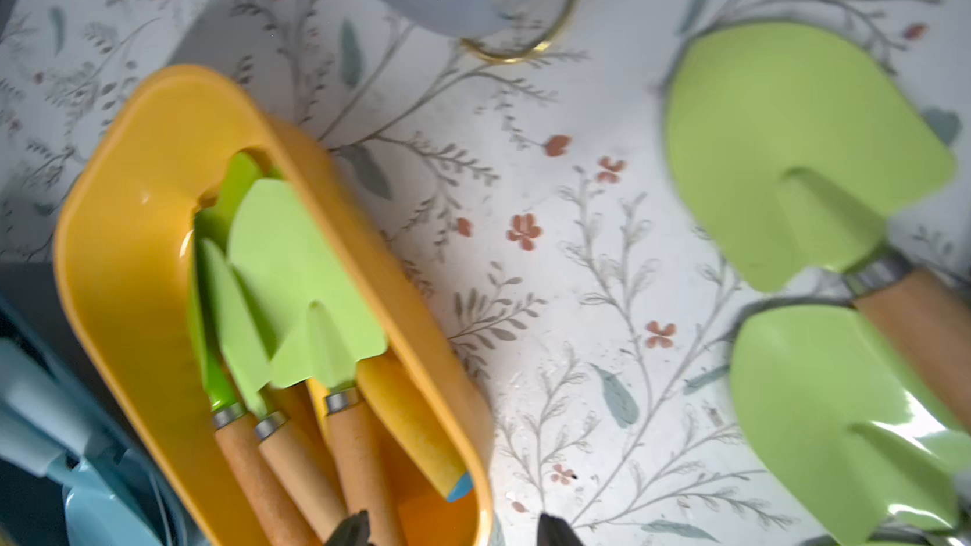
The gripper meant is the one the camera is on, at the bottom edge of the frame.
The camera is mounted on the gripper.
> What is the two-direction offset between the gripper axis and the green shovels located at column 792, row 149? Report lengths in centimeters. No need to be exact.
13 centimeters right and 7 centimeters up
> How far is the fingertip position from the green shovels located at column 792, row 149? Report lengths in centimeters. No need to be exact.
19 centimeters
